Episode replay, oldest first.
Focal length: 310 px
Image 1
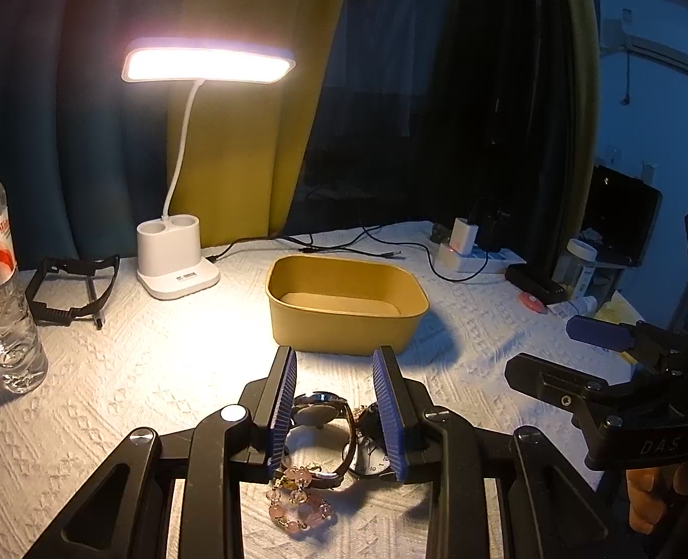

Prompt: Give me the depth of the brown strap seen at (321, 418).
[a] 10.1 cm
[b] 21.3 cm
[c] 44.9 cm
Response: [b] 21.3 cm

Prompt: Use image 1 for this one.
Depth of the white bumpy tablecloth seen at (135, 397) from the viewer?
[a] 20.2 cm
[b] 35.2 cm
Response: [a] 20.2 cm

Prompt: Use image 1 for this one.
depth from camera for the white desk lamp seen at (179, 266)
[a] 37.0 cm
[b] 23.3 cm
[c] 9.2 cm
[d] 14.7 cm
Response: [a] 37.0 cm

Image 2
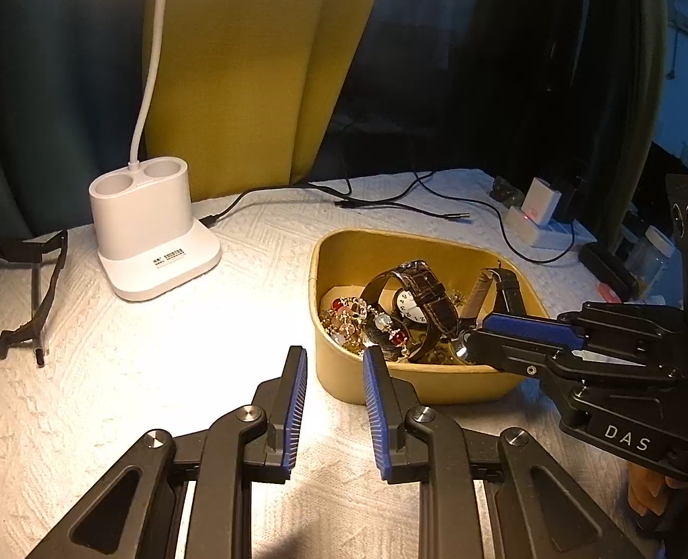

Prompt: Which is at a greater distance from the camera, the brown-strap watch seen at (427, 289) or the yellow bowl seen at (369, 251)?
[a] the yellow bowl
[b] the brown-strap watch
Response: [a] the yellow bowl

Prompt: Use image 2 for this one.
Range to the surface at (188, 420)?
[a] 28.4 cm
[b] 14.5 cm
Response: [b] 14.5 cm

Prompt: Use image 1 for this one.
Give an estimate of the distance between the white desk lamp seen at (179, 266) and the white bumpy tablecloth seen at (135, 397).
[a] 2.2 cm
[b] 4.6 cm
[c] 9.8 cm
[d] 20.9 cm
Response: [d] 20.9 cm

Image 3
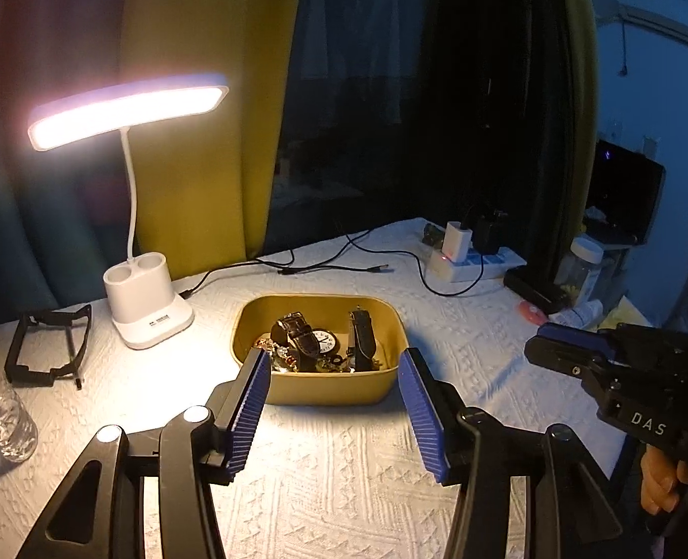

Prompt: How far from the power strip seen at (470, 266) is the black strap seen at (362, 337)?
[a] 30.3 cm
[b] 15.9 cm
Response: [a] 30.3 cm

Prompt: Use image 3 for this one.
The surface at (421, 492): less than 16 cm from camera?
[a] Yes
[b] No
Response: [b] No

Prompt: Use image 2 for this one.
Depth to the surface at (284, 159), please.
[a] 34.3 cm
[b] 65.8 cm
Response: [a] 34.3 cm

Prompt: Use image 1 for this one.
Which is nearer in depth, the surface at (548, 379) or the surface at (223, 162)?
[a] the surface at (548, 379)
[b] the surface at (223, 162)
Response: [a] the surface at (548, 379)

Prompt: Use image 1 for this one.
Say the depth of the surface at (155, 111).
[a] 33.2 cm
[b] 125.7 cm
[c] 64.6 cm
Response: [a] 33.2 cm

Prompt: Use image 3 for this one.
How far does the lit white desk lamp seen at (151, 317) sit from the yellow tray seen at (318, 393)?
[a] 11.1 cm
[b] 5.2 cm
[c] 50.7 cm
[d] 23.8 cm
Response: [d] 23.8 cm

